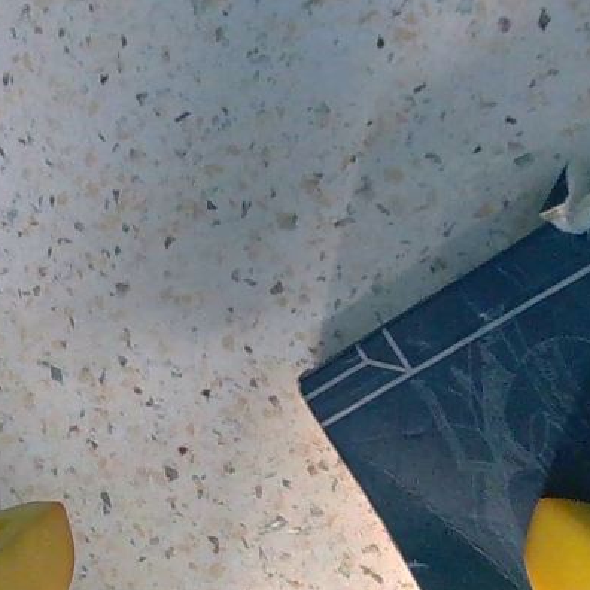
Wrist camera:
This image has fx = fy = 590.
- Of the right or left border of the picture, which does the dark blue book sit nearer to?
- right
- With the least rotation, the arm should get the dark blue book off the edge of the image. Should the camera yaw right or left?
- left
